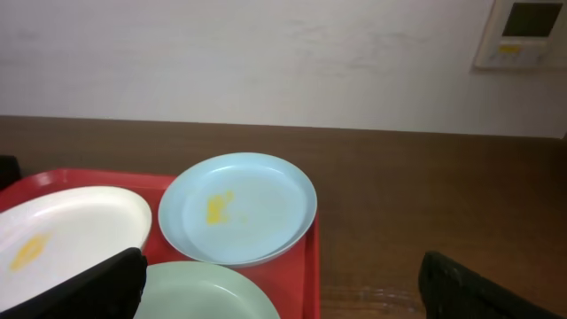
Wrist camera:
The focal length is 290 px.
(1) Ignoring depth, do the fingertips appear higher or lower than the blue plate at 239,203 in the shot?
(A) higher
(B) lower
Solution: (B) lower
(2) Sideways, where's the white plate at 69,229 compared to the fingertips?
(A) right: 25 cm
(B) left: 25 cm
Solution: (B) left: 25 cm
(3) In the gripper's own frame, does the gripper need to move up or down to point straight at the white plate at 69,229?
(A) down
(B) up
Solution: (A) down
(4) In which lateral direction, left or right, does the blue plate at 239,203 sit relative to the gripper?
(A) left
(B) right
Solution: (A) left
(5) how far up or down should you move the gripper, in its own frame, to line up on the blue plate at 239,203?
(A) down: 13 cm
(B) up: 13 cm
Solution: (A) down: 13 cm
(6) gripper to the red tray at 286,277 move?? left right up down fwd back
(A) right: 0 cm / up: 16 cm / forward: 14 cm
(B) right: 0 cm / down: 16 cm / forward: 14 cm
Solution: (B) right: 0 cm / down: 16 cm / forward: 14 cm
